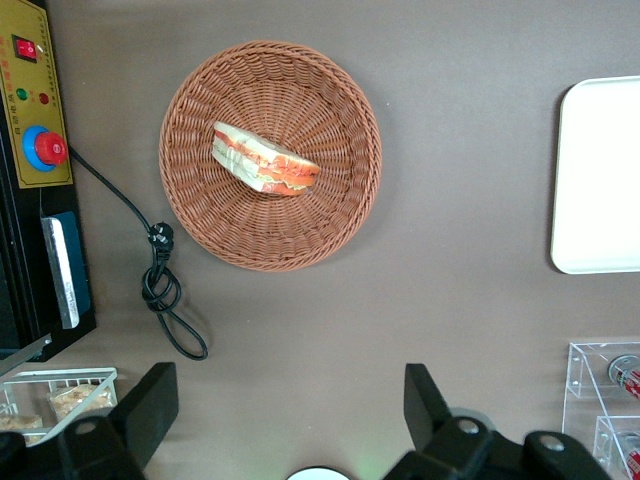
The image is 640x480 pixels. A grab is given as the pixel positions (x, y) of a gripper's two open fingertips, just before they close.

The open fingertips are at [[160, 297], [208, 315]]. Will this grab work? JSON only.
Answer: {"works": false, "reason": "finger_hits_object"}

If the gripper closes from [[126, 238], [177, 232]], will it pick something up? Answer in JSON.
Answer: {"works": false, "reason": "off_balance"}

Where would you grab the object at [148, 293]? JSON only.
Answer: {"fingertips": [[139, 278], [184, 274]]}

